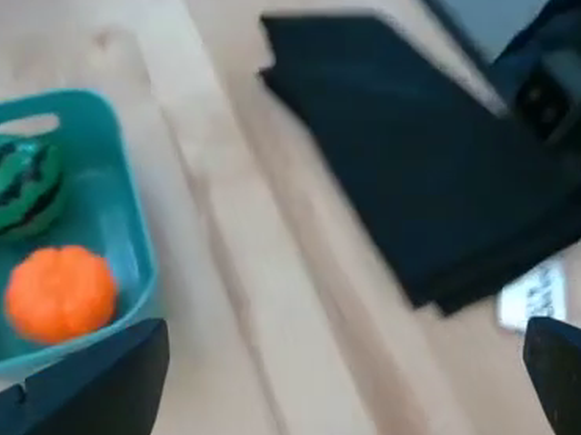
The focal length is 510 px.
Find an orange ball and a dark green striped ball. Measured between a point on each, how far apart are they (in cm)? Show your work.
Orange ball: pixel (62, 285), depth ≈ 24.3 cm
Dark green striped ball: pixel (7, 178), depth ≈ 25.1 cm
Gap across the image ≈ 6.1 cm
Depth gap = 25.1 - 24.3 = 0.8 cm
Distance = √(gap across the image² + depth gap²) = √(6.1² + 0.8²) = 6.2 cm
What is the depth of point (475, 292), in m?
0.284
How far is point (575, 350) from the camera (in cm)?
9.0
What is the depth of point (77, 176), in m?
0.315
